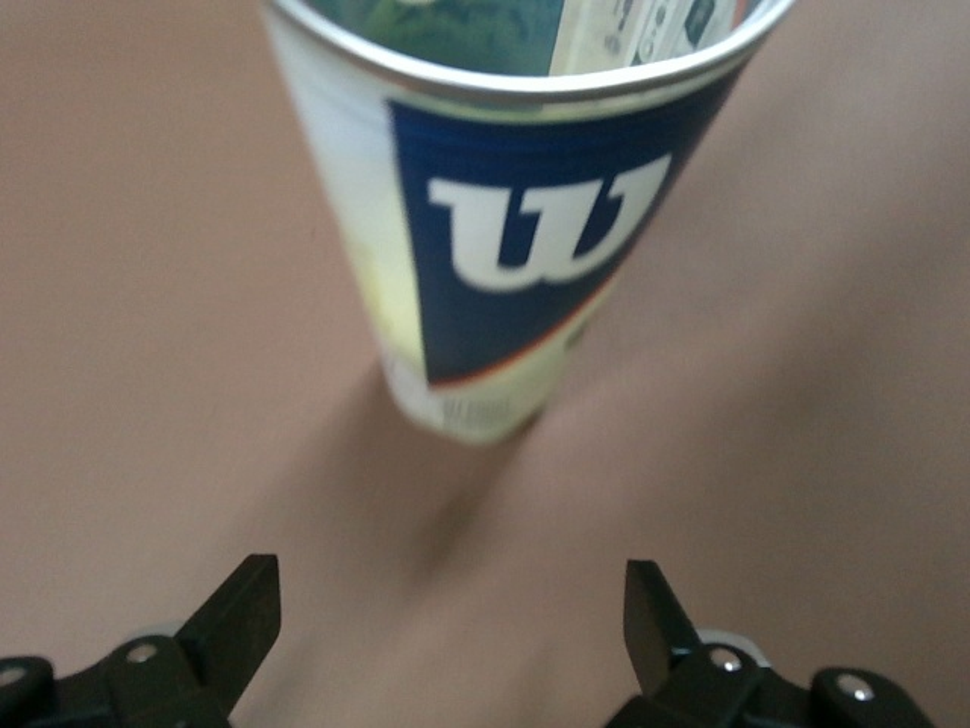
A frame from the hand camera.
### Up or down relative to the camera picture to get the arm pointing at the can?
A. up
B. down
A

### Do we move right or left to line up with the can?
A. right
B. left
A

